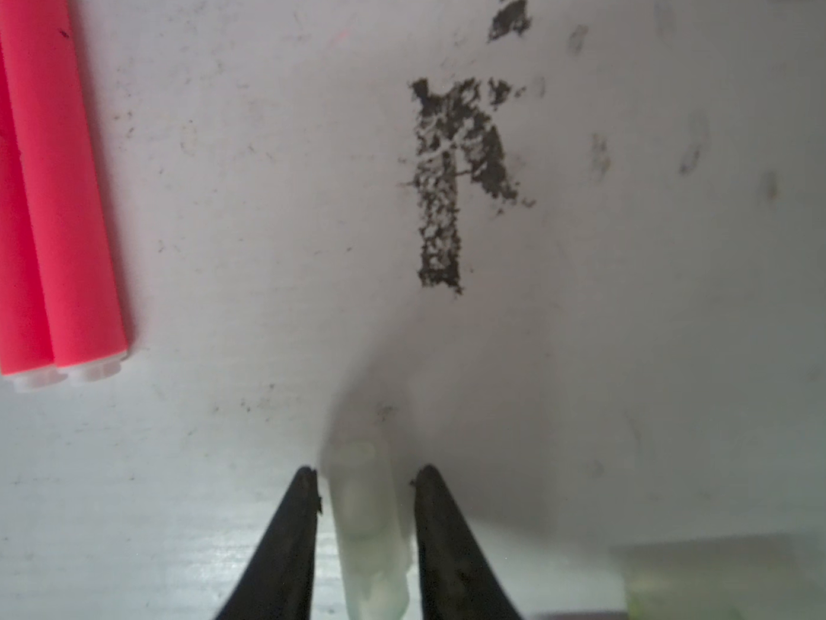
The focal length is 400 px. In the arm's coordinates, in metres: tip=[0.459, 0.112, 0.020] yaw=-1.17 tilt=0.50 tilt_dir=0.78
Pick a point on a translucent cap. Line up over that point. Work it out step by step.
Translucent cap: pixel (366, 524)
Where the gripper would land: (368, 471)
Offset right in the image ~ 0.000 m
Offset up in the image ~ -0.013 m
Image right, in the arm's axes = (cos(yaw), sin(yaw)) = (cos(-1.17), sin(-1.17)) = (0.390, -0.921)
Image up, in the arm's axes = (-sin(yaw), cos(yaw)) = (0.921, 0.390)
Move = offset right * image right + offset up * image up = 0.000 * (0.390, -0.921) + (-0.013) * (0.921, 0.390) = (-0.012, -0.005) m
Target = tip + move = (0.459, 0.112) + (-0.012, -0.005) = (0.447, 0.107) m
Distance to move = sqrt((-0.012)**2 + (-0.005)**2) = 0.013 m
Already lined up (within 0.02 m)? 0.013 < 0.02, so yes
